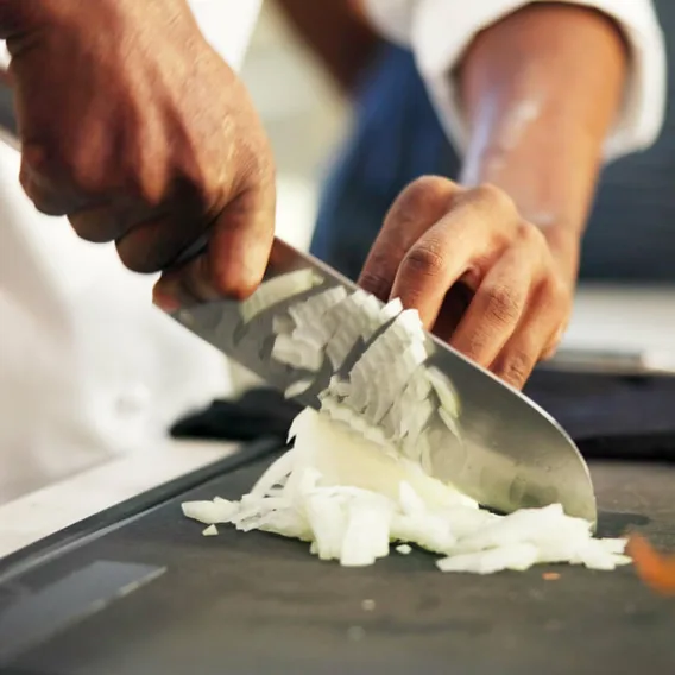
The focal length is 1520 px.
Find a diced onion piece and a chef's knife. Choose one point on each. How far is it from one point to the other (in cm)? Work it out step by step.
Diced onion piece: pixel (492, 560), depth ~ 51.4 cm
Chef's knife: pixel (487, 403), depth ~ 56.3 cm
Difference in the image plane ~ 5.1 cm
Depth difference = 56.3 - 51.4 = 4.9 cm
Straight-line distance = sqrt(difference in the image plane**2 + depth difference**2) = sqrt(5.1**2 + 4.9**2) = 7.1 cm
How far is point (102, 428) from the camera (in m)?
0.737
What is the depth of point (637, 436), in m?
0.674
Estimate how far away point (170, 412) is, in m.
0.790
